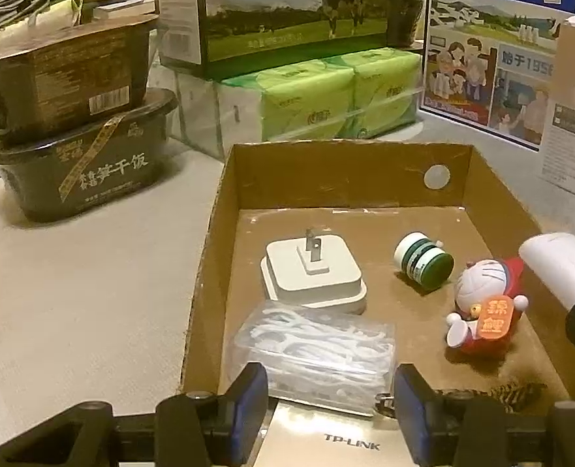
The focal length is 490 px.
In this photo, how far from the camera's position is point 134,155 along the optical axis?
0.463 metres

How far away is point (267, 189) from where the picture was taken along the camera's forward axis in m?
0.421

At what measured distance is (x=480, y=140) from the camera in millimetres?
576

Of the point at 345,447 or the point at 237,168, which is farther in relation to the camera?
the point at 237,168

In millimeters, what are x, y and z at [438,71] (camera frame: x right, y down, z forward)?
(204, -226, 624)

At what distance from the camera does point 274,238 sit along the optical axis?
39.2 centimetres

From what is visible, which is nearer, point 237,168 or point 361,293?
point 361,293

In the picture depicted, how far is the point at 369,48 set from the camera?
23.32 inches

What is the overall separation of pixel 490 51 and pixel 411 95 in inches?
4.70

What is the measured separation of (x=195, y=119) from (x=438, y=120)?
0.329 meters

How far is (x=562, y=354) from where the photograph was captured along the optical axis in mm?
253

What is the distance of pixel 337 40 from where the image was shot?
1.815ft

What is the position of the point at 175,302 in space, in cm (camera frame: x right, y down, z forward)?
(-8.0, 4.8, 33.9)

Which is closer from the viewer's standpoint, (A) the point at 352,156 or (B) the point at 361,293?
(B) the point at 361,293

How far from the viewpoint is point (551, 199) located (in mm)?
449

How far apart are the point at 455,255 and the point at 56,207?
1.198ft

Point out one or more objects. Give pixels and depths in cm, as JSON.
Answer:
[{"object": "small green-and-white round jar", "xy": [423, 263], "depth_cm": 32.1}, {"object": "white square plug adapter", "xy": [315, 273], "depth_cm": 30.8}]
